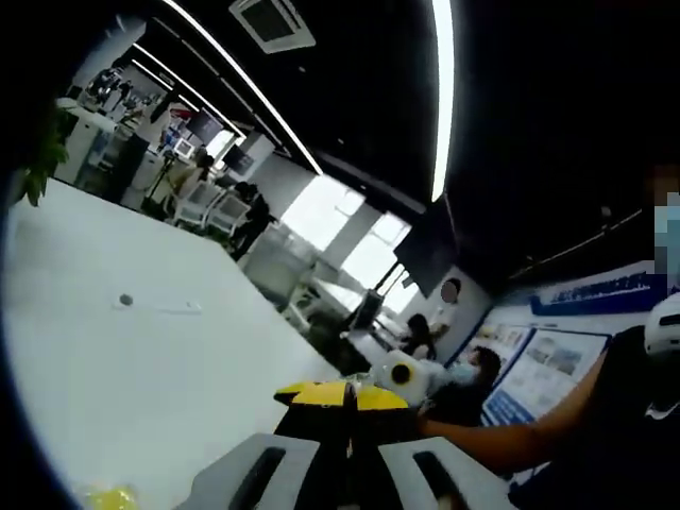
Query: how far between the spot at (341, 237) and the spot at (463, 125)
A: 11.5 m
B: 6.5 m
C: 3.7 m
D: 20.4 m
Result: C
Query: Measure the spot at (441, 182) to the spot at (223, 419), straight line.
A: 3.8 m
B: 2.7 m
Result: B
Query: What's the range from the camera to the spot at (266, 117)?
A: 4.1 m
B: 2.2 m
Result: A
Query: Which one is closer to the lens, the spot at (441, 182) or the spot at (341, 237), in this image?
A: the spot at (341, 237)
B: the spot at (441, 182)
Result: B
